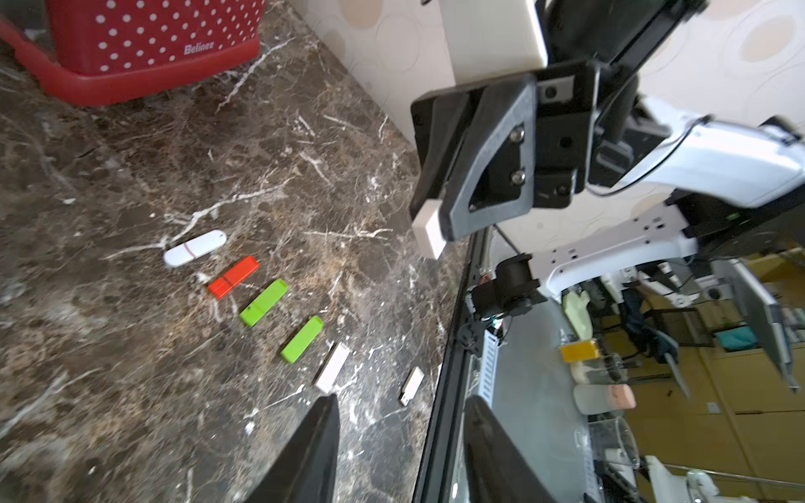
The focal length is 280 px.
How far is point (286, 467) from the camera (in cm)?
6.5
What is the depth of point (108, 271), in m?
0.251
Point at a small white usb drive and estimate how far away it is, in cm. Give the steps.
Location: (429, 232)
Edges: (425, 200), (432, 258)
Apparent span = sqrt((432 - 425)^2 + (258 - 200)^2) = 58 px
Physical span ≈ 2.3 cm
Depth = focal length * physical span / apparent span = 280 * 2.3 / 58 = 11.1 cm
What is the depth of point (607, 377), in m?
0.701
